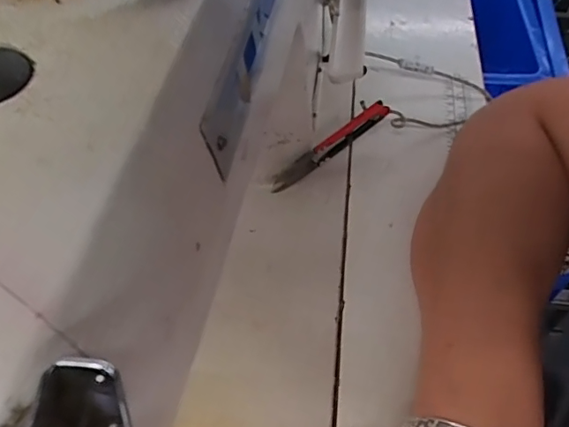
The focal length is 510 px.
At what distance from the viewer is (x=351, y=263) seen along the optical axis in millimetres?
338

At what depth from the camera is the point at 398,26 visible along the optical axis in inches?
25.04

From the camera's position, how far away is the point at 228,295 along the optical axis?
330 millimetres

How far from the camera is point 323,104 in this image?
1.398 ft

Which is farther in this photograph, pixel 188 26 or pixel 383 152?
pixel 383 152

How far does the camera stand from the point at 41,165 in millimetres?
102

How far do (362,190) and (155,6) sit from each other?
26.0 centimetres

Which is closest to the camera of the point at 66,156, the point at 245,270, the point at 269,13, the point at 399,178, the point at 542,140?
the point at 66,156

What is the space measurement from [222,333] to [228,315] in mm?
13

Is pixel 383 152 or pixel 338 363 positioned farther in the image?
pixel 383 152

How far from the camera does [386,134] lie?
0.41 meters

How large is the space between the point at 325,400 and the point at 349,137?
0.627ft

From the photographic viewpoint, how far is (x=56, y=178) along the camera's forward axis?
0.332 feet

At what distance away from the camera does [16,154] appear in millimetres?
102

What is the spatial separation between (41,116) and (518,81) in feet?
1.78

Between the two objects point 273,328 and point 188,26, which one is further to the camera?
point 273,328

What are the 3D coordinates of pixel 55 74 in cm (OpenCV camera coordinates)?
(-5.0, -3.1, 11.5)

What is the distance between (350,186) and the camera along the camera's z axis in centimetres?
37.5

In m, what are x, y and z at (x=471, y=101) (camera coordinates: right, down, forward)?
(0.159, -0.095, 0.425)

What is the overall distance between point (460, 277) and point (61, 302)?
0.21 metres

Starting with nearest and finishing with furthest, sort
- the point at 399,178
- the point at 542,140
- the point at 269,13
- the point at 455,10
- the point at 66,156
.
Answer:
the point at 66,156 → the point at 269,13 → the point at 542,140 → the point at 399,178 → the point at 455,10

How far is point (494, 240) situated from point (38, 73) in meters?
0.23

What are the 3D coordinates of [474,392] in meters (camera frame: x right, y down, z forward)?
(0.084, 0.079, 0.221)
